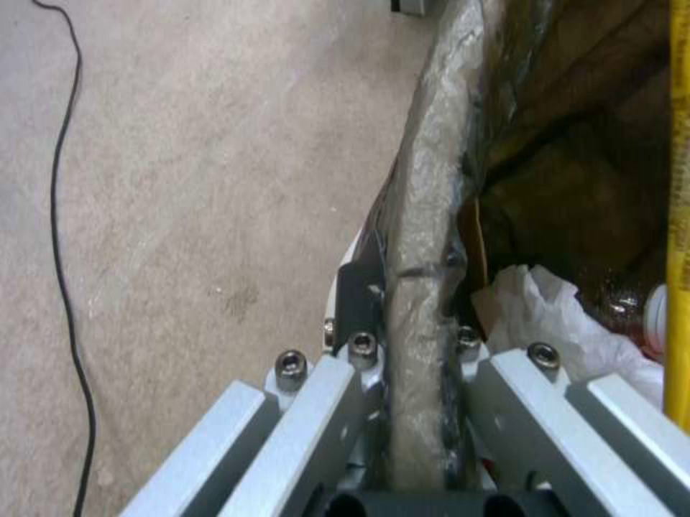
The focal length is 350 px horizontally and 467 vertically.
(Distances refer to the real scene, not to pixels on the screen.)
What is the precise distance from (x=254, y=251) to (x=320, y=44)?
0.339 meters

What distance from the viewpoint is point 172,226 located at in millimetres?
527

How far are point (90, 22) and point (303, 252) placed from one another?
2.379ft

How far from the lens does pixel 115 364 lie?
0.456 m

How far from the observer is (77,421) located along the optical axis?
434 mm

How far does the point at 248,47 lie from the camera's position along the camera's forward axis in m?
0.669

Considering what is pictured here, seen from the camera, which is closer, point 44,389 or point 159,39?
point 44,389

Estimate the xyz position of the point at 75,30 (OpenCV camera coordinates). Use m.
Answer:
(-0.604, -0.394, 0.783)

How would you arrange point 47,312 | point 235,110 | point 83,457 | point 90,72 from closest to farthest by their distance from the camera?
1. point 83,457
2. point 47,312
3. point 235,110
4. point 90,72

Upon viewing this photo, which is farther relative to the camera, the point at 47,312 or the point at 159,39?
the point at 159,39

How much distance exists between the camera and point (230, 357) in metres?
0.438

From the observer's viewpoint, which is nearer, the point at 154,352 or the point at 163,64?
the point at 154,352

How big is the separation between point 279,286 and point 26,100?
65.8cm

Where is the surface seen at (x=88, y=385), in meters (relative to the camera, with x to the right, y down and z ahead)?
(-0.330, 0.120, 0.450)

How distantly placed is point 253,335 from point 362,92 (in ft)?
1.134

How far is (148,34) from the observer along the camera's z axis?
0.735 meters

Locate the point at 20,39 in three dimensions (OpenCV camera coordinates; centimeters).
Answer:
(-73.9, -38.4, 79.6)

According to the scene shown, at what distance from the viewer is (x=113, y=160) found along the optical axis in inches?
23.50

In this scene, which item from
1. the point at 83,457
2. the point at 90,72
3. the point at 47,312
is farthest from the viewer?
the point at 90,72

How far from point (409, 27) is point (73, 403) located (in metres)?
0.676

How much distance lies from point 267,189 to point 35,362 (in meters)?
0.360

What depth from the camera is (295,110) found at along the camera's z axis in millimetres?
585

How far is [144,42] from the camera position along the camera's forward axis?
28.51 inches
